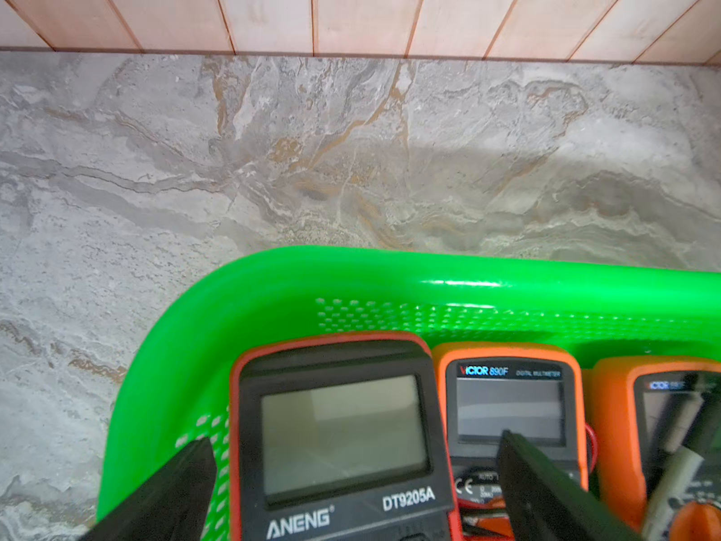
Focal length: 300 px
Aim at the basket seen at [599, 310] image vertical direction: up
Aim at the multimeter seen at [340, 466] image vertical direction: down
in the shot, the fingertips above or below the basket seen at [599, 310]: below
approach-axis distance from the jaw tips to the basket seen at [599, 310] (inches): 1.8
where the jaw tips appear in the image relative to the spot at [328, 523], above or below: above
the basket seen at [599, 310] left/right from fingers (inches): right 4.1
